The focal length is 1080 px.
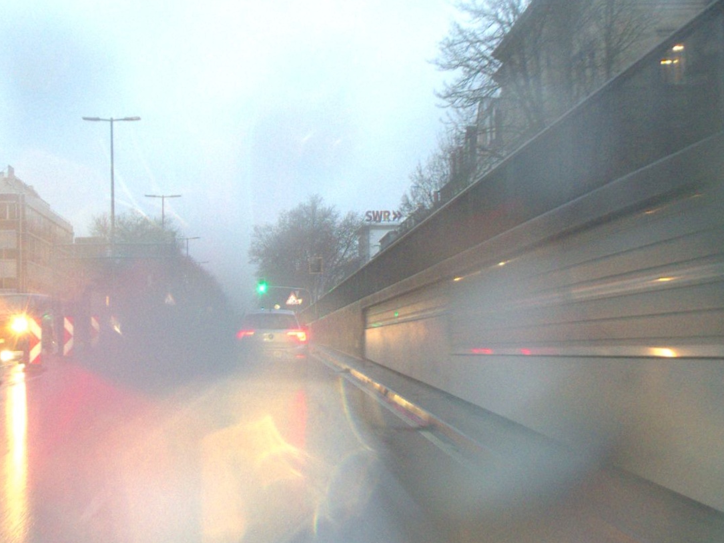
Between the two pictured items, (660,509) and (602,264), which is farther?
(602,264)

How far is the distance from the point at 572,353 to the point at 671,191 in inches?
123

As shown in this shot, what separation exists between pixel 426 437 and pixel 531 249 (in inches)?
107

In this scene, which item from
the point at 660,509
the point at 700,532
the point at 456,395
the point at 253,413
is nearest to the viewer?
the point at 700,532

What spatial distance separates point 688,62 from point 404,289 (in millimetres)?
12291

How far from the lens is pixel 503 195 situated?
46.9ft

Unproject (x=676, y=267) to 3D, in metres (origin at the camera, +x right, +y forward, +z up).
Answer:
(2.26, 8.02, 0.03)

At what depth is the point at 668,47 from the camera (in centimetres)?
856

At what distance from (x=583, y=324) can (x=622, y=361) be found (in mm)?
1200

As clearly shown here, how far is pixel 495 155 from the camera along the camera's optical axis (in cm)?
4175

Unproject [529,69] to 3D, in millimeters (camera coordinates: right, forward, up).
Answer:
(6385, 42257, 7384)

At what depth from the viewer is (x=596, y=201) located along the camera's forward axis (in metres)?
9.42

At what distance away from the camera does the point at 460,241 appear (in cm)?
1717

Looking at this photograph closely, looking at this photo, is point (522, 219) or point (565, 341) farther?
point (522, 219)

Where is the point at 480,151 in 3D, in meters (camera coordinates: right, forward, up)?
(4.45, 41.23, 4.31)

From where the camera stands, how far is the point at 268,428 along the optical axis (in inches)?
887

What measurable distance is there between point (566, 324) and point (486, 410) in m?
3.87

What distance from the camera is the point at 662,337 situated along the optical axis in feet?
27.3

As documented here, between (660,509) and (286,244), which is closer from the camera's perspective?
(660,509)

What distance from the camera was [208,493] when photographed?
8649 mm

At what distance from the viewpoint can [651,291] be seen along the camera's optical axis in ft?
27.6

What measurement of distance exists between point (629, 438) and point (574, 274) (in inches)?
81.3

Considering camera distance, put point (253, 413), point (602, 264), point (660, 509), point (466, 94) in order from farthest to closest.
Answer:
point (466, 94)
point (253, 413)
point (602, 264)
point (660, 509)
